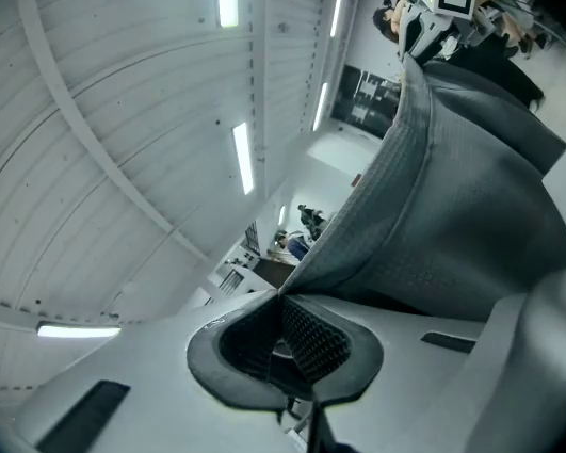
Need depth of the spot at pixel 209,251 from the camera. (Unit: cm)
336.8 cm
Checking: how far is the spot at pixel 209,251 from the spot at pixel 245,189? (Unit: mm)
1763 mm
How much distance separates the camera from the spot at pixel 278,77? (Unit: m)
2.037 m
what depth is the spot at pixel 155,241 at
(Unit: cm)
188.0 cm
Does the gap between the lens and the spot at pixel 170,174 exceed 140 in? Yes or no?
no
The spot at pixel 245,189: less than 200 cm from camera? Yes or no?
no
